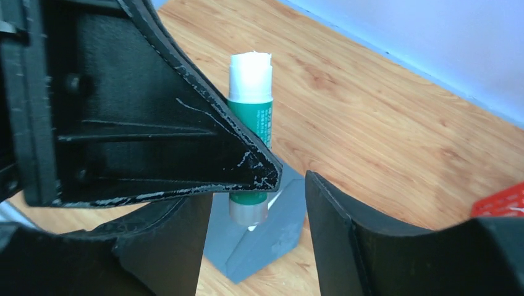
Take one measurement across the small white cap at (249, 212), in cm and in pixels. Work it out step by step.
Actual span ~ 1.8 cm
Opposite edges: (230, 213), (268, 212)
Apparent span = sqrt((268 - 230)**2 + (213 - 212)**2) = 38 px
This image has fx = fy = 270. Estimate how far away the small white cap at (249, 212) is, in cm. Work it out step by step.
Depth = focal length * actual span / apparent span = 270 * 1.8 / 38 = 12.8 cm
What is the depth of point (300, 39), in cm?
63.7
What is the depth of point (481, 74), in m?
0.563
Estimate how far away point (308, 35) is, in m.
0.644
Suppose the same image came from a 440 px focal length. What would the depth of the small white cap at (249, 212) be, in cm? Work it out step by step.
Depth = focal length * actual span / apparent span = 440 * 1.8 / 38 = 20.8 cm
